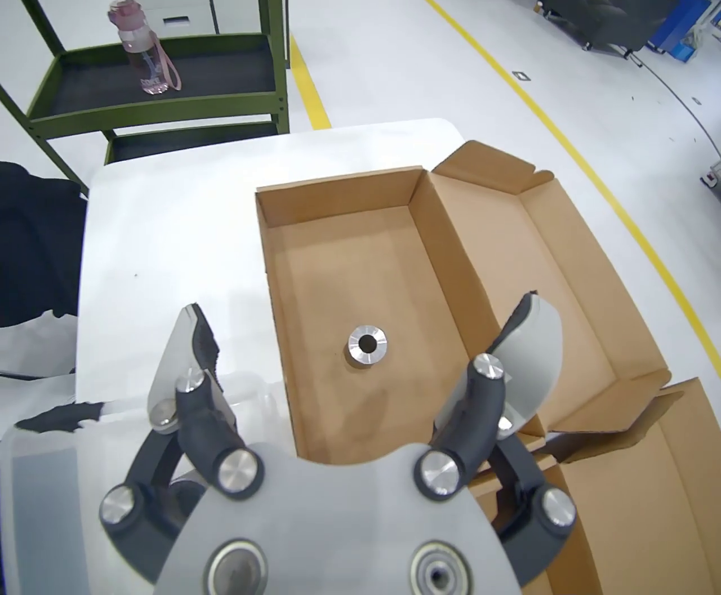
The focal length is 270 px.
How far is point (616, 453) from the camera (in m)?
0.237
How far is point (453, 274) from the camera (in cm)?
31.5
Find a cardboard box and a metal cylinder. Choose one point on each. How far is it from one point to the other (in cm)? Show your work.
Cardboard box: at (434, 257), depth ≈ 34.6 cm
Metal cylinder: at (366, 346), depth ≈ 26.0 cm
Gap across the image ≈ 13.1 cm
Depth gap = 34.6 − 26.0 = 8.6 cm
Distance = √(gap across the image² + depth gap²) = √(13.1² + 8.6²) = 15.7 cm
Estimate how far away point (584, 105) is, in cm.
163.4
